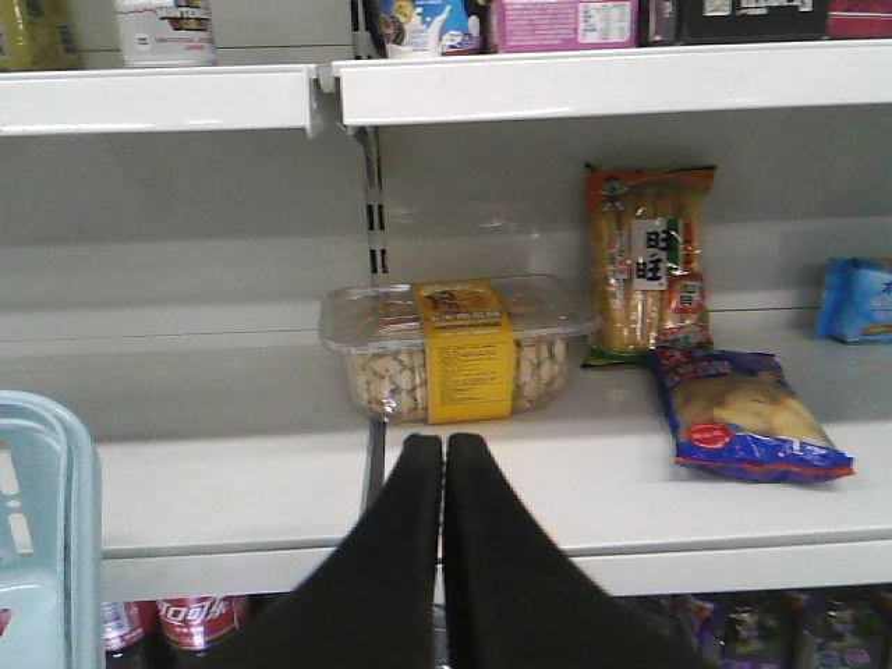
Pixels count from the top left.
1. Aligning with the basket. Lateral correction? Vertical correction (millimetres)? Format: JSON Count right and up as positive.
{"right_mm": -169, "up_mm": -115}
